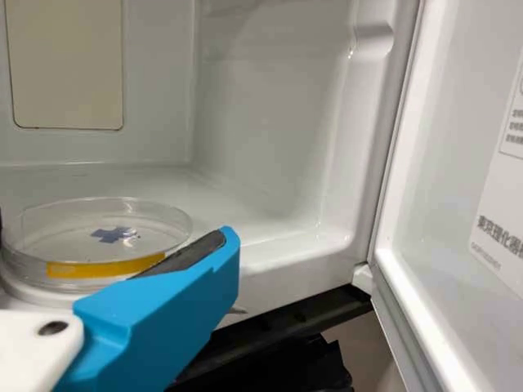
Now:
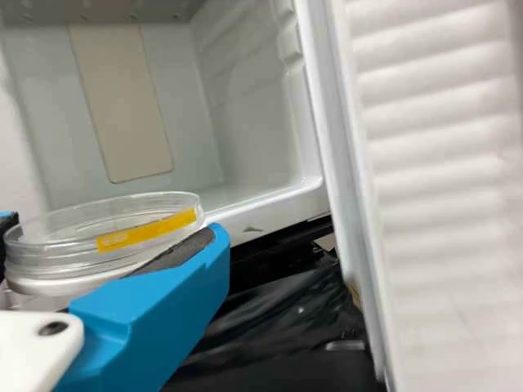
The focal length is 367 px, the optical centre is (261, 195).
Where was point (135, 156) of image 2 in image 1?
[65, 95]
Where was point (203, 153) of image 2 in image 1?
[170, 117]
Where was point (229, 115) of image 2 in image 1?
[223, 79]
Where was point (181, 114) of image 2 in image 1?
[152, 53]
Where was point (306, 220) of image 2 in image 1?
[312, 295]
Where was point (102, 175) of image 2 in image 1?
[3, 112]
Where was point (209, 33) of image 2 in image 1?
out of view
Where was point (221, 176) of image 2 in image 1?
[187, 156]
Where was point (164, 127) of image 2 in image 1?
[122, 65]
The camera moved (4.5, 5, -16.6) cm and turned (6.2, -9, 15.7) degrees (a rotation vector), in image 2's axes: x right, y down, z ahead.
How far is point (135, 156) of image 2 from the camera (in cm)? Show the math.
Same point in image 1: (65, 95)
Lens distortion: small
With the camera's turn undone = (65, 95) rotated by (-6.2, 9, -15.7) degrees = (123, 186)
Disparity in y = 186 - 156 = 30 px
Pixels from centre = 186 - 195 = -9 px
Depth = (focal length × move down - pixels from centre × move ahead) / disparity = (367 × 5 - (-9) × (-16.6)) / 30 = (1835 - 149.4) / 30 = 1685.6 / 30 = 56.2 cm
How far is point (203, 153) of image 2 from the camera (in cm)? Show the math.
Same point in image 1: (170, 117)
Lens distortion: small
With the camera's turn undone = (170, 117) rotated by (-6.2, 9, -15.7) degrees = (218, 178)
Disparity in y = 178 - 153 = 25 px
Pixels from centre = 178 - 195 = -17 px
Depth = (focal length × move down - pixels from centre × move ahead) / disparity = (367 × 5 - (-17) × (-16.6)) / 25 = (1835 - 282.2) / 25 = 1552.8 / 25 = 62.1 cm
